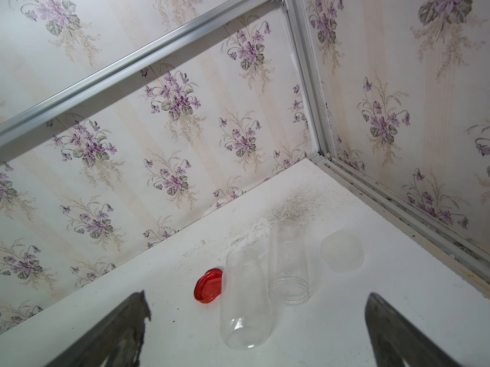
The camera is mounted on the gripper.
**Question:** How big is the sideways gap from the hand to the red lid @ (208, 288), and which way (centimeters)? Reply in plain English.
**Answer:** Something like 9.4 cm to the left.

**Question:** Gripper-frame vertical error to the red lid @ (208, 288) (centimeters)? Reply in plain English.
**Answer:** Shift 27.8 cm down.

